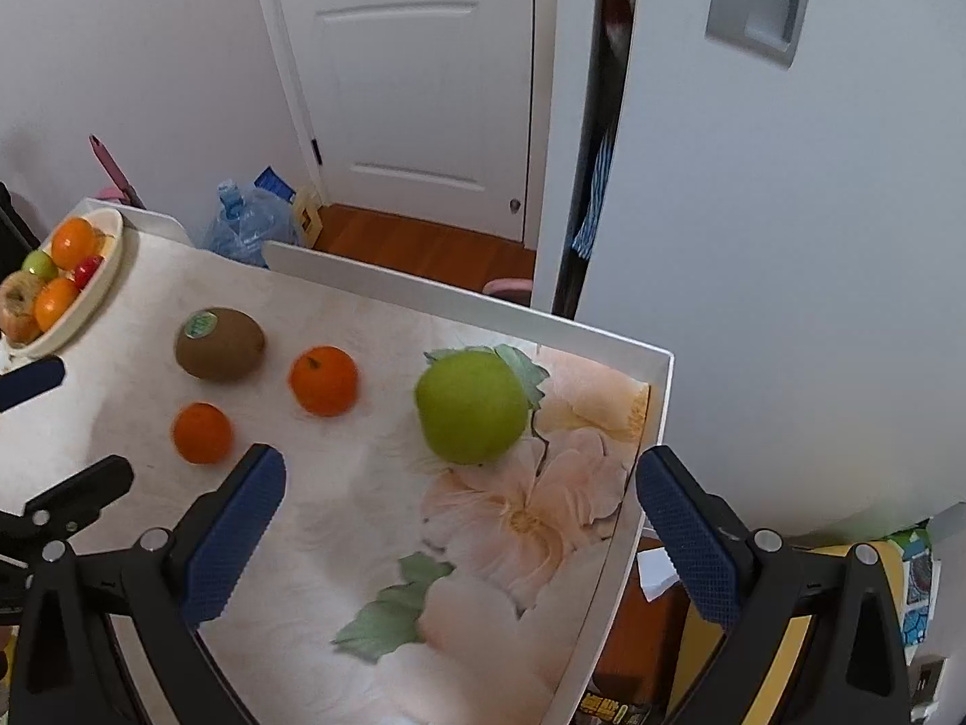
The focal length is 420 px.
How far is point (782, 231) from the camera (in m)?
0.184
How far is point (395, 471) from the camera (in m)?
0.205
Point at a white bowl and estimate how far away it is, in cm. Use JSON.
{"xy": [106, 218], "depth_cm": 33.2}
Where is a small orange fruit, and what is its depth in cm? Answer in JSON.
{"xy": [325, 375], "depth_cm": 20.9}
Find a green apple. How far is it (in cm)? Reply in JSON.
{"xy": [473, 402], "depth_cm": 17.6}
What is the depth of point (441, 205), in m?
1.346
